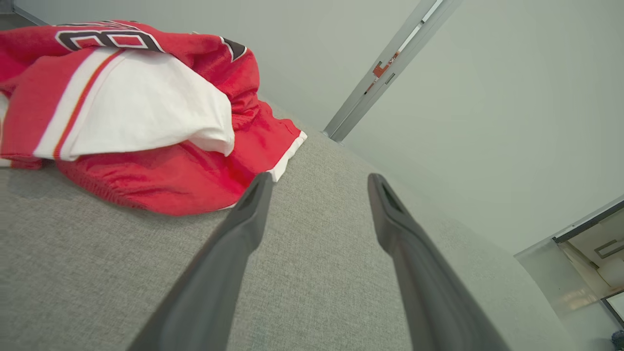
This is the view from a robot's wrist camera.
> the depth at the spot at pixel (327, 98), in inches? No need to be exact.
Roughly 28 in from the viewpoint.
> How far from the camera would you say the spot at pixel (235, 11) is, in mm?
Somewhere near 606 mm.
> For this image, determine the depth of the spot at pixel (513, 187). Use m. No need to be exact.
Its depth is about 0.83 m.
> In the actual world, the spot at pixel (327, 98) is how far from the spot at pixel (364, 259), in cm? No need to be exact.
About 55 cm.
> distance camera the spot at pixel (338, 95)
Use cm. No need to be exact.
Roughly 70 cm from the viewpoint.
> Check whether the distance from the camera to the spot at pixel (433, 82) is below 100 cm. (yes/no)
yes
